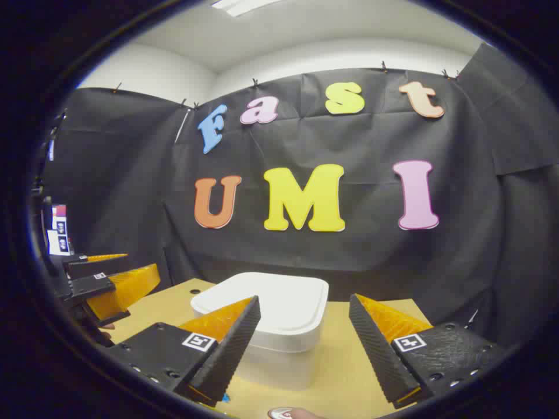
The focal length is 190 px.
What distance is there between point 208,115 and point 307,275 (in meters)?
1.265

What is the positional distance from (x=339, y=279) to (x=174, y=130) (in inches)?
58.63

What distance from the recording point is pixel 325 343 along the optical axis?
41.3 cm

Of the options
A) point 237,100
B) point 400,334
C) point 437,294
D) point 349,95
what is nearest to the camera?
point 400,334

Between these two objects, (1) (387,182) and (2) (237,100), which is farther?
(2) (237,100)

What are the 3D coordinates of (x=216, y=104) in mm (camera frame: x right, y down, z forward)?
(-471, -827, 1047)

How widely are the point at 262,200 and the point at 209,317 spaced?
743mm

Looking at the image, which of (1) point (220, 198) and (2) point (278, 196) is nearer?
(2) point (278, 196)

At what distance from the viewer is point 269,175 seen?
82.2cm

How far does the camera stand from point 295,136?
31.43 inches

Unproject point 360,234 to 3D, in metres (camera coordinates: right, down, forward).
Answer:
(0.303, 0.105, 0.641)

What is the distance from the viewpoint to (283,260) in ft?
2.503

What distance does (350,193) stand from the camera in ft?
2.220

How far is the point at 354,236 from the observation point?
652 mm

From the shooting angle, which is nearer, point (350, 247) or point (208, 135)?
point (350, 247)

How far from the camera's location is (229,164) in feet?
3.035

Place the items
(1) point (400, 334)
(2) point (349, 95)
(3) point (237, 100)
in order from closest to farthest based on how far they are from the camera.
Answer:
(1) point (400, 334) < (2) point (349, 95) < (3) point (237, 100)

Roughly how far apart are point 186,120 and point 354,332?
67.68 inches

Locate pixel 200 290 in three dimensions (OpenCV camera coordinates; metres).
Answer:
(-0.421, 0.455, 0.804)

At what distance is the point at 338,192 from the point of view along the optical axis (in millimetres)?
697

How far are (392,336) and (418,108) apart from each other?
919 millimetres

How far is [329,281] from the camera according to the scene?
681 mm

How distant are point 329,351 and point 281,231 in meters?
0.565
